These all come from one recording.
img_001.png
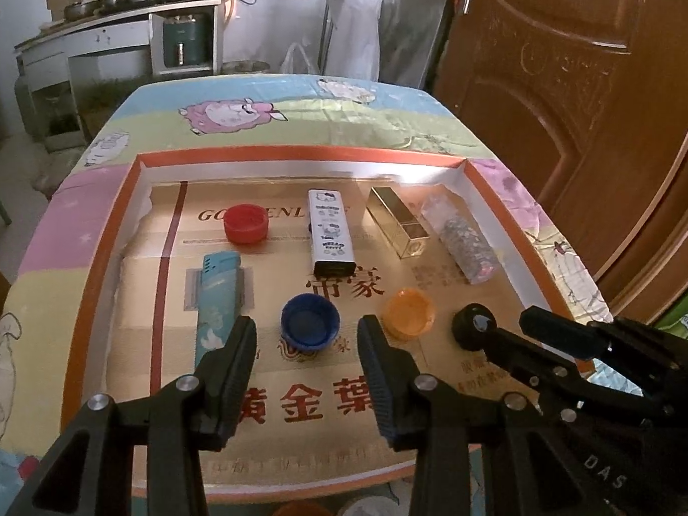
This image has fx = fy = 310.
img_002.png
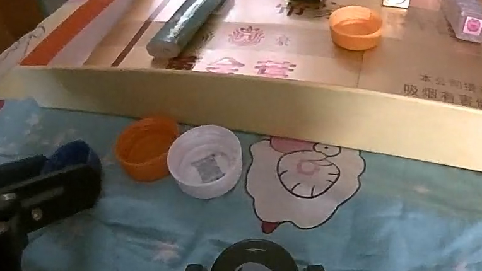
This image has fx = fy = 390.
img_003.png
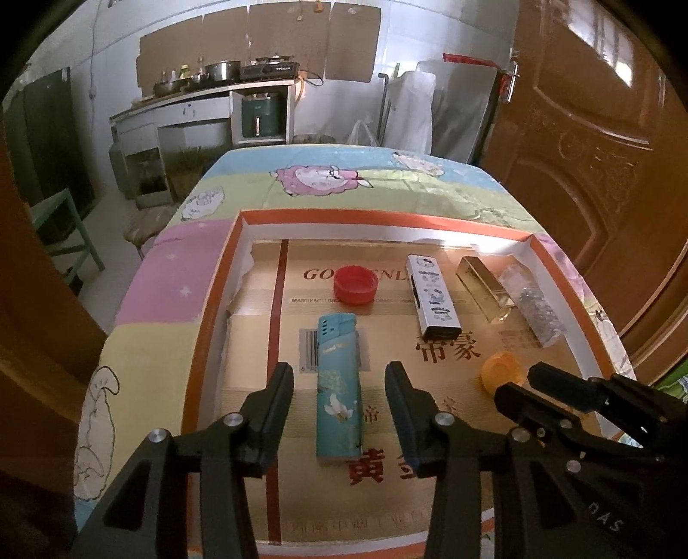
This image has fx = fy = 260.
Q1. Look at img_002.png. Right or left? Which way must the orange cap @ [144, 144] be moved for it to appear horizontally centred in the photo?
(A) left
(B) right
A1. B

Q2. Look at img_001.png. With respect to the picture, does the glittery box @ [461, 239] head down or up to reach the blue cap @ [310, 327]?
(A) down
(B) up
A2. A

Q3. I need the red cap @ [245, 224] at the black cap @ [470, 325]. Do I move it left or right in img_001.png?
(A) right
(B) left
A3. A

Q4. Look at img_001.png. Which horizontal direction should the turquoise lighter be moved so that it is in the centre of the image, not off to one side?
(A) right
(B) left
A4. A

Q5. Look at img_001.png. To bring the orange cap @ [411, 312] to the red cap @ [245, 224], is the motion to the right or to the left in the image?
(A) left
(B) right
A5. A

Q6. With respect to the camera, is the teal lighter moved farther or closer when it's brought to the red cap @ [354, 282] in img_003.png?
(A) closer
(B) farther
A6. B

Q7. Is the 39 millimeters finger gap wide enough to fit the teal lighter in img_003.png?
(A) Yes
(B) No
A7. A

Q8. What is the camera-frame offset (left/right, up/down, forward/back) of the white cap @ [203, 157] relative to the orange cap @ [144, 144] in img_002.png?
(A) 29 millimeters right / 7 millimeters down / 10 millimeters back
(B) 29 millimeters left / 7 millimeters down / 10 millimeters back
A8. A

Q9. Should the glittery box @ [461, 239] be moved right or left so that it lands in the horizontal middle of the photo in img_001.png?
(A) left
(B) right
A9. A

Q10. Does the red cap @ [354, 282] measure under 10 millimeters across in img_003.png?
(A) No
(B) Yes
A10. A

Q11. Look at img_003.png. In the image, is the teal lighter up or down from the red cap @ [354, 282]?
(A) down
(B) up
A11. A

